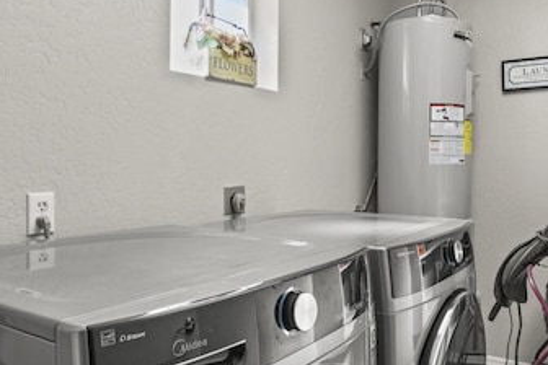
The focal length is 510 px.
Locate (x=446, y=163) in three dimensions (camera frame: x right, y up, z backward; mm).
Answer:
(909, 100, -2585)

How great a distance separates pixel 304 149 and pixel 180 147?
2.35 ft

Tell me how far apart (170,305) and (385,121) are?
7.14ft

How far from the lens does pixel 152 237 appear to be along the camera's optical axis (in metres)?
1.44

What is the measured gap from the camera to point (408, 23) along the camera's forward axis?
8.46 ft

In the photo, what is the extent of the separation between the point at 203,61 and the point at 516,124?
1801 millimetres

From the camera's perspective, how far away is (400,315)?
3.91 feet

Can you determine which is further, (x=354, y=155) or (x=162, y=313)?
(x=354, y=155)

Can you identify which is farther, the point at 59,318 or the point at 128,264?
the point at 128,264

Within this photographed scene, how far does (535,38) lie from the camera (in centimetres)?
264

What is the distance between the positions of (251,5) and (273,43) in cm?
21

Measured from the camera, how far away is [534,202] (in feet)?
8.81

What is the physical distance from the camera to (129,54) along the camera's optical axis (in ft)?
5.61

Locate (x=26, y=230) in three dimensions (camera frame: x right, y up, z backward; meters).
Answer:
(-0.62, -0.12, -1.48)

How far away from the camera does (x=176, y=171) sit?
1868 mm

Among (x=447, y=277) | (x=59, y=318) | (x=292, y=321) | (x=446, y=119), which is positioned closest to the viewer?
(x=59, y=318)

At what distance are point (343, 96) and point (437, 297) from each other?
156 centimetres

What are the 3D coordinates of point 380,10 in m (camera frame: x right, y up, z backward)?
(0.66, 1.06, -3.05)

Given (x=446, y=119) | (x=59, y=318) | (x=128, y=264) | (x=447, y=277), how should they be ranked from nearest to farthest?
(x=59, y=318) → (x=128, y=264) → (x=447, y=277) → (x=446, y=119)

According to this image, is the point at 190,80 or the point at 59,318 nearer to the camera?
the point at 59,318

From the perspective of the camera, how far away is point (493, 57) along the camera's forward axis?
280cm

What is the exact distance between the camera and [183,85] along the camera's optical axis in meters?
1.89

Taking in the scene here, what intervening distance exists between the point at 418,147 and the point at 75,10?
1.68 m
